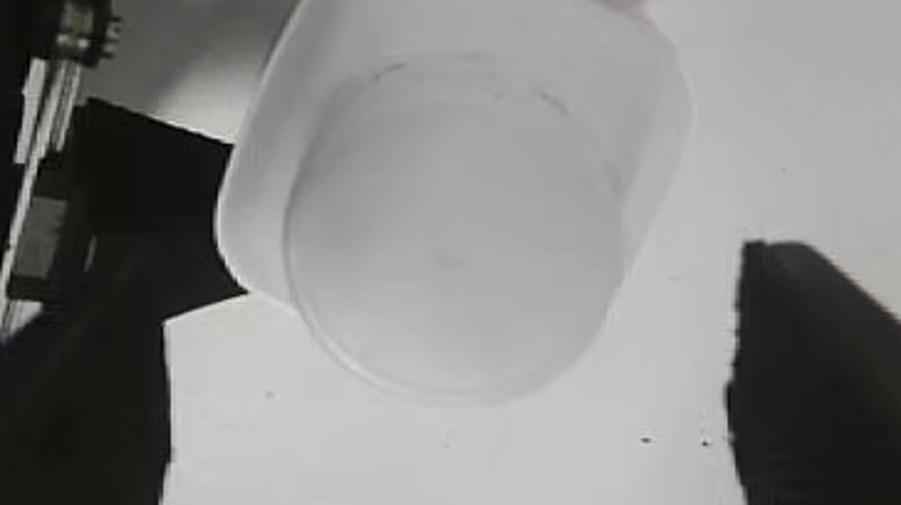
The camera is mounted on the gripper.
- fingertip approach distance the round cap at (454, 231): 16 millimeters
